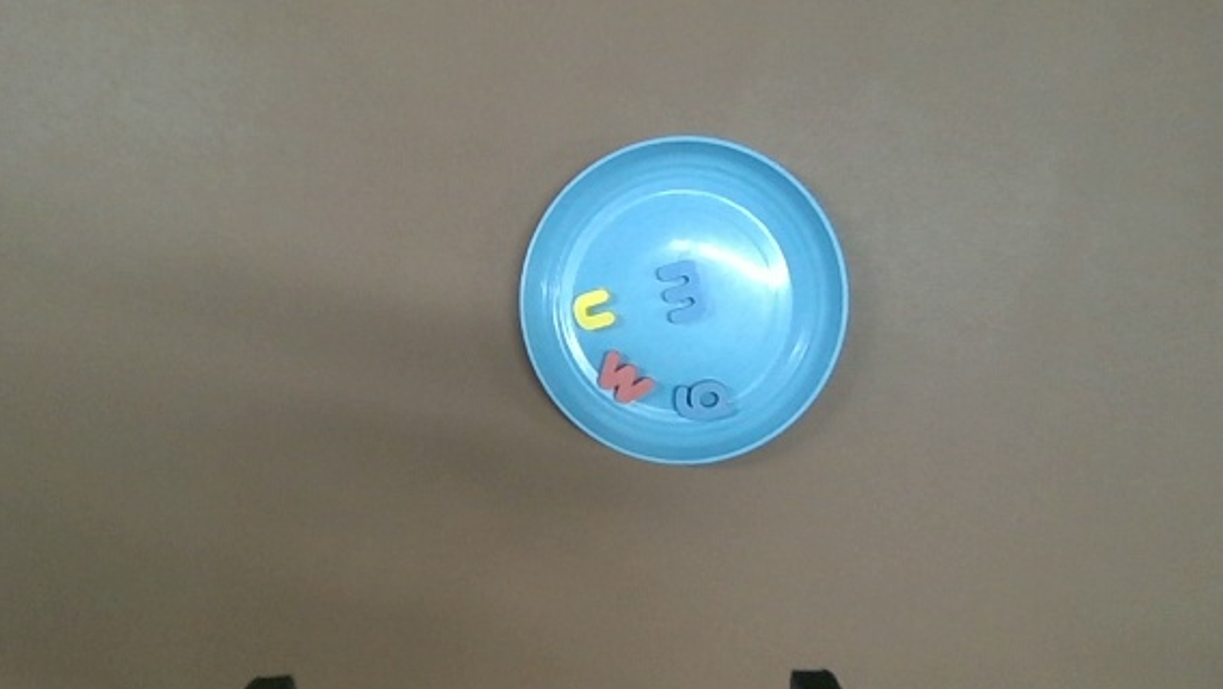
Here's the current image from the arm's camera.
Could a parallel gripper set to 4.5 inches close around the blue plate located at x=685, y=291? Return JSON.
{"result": false}
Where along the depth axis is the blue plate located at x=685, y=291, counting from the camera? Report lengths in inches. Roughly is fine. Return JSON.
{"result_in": 20}
